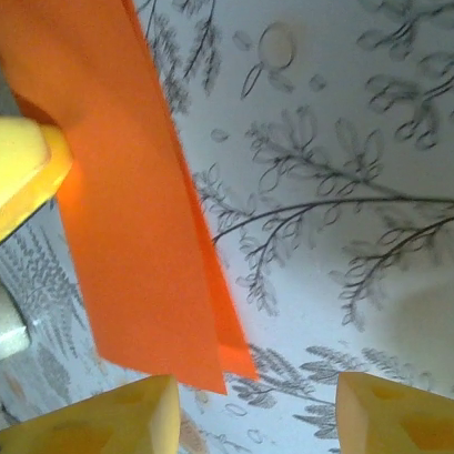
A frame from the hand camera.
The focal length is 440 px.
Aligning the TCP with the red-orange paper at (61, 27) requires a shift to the left.
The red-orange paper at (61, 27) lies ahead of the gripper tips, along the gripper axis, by 3.3 in.
